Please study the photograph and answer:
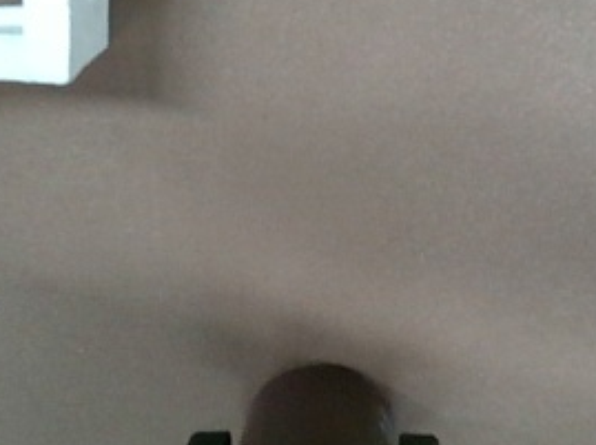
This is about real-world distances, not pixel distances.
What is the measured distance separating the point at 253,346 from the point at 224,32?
59 millimetres

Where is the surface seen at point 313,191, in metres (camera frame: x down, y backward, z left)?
(-0.006, -0.156, -0.003)

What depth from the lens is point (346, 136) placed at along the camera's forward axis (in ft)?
0.500

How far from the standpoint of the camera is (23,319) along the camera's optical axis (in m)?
0.168

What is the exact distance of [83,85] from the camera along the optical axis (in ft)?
0.503

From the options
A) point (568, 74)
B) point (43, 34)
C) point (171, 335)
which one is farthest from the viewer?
point (171, 335)

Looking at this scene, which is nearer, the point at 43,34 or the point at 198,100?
the point at 43,34

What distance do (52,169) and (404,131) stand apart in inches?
2.51

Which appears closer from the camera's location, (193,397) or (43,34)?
(43,34)

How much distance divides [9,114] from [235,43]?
42 mm

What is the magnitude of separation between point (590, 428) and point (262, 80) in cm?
9.2

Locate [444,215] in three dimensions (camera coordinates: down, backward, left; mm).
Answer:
(-1, -155, -27)

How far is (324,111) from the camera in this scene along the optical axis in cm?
15.2

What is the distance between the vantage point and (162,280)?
6.42 inches

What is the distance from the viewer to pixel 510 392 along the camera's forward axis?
6.47 inches

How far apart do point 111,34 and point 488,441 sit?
0.104 meters

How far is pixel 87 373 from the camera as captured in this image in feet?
0.557

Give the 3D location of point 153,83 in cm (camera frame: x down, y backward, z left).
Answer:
(-2.5, -15.2, 2.5)

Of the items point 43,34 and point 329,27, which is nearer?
point 43,34

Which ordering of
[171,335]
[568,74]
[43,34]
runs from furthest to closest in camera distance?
[171,335]
[568,74]
[43,34]

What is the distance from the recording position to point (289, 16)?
14.7 centimetres

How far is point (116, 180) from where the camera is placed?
15.8cm
